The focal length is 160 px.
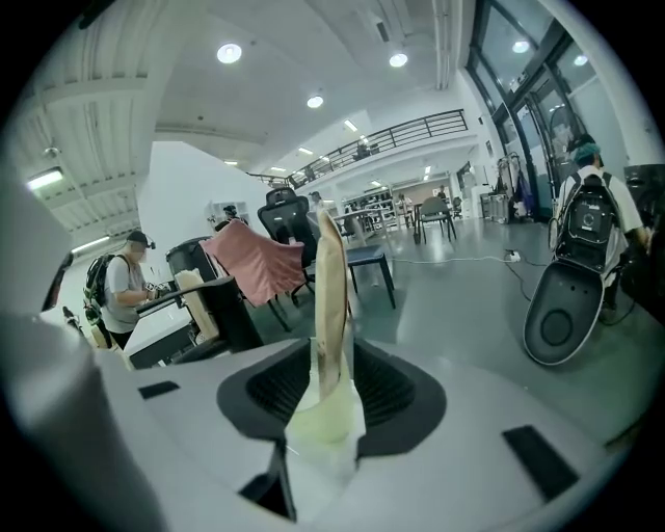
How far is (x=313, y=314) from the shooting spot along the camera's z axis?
1.312 meters

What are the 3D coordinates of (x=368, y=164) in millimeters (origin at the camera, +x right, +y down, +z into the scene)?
(1245, -3495, 4888)

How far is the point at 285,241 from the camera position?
1.585 m

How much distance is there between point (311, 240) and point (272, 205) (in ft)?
1.732

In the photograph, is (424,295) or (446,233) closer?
(424,295)

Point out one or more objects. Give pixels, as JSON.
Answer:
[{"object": "cup", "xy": [324, 423]}]

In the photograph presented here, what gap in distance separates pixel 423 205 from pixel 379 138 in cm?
431.6

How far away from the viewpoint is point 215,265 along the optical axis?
74.74 inches

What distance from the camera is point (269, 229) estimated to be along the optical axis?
1508 millimetres

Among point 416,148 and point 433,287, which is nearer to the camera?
point 433,287

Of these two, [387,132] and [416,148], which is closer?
[416,148]

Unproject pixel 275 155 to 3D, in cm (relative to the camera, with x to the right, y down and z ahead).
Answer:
(-285.1, -544.3, 664.8)

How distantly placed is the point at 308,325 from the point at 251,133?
763.6cm

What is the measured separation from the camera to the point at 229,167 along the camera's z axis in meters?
3.168

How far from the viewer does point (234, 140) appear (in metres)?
4.962

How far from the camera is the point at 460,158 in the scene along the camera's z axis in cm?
396.5

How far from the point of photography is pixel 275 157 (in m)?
6.807

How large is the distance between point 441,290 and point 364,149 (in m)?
5.947
